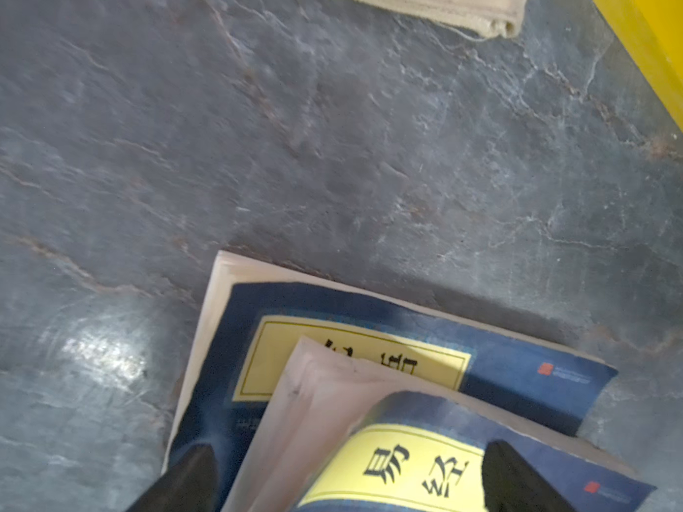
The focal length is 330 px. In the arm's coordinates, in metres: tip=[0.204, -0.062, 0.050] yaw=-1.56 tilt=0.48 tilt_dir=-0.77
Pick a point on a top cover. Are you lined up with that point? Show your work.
Top cover: pixel (422, 475)
Where the gripper would land: (336, 461)
Offset right in the picture ≈ 0.040 m
Offset up in the picture ≈ -0.025 m
Picture right, in the arm's axes = (cos(yaw), sin(yaw)) = (cos(-1.56), sin(-1.56)) = (0.011, -1.000)
Picture up, in the arm's axes = (-sin(yaw), cos(yaw)) = (1.000, 0.011)
Move = offset right × picture right + offset up × picture up = 0.040 × (0.011, -1.000) + (-0.025) × (1.000, 0.011) = (-0.025, -0.040) m
Goal = tip + move = (0.204, -0.062) + (-0.025, -0.040) = (0.179, -0.102) m
Distance to move = √((-0.025)² + (-0.040)²) = 0.047 m
Lined up (within 0.02 m)? 0.047 ≥ 0.02, so no
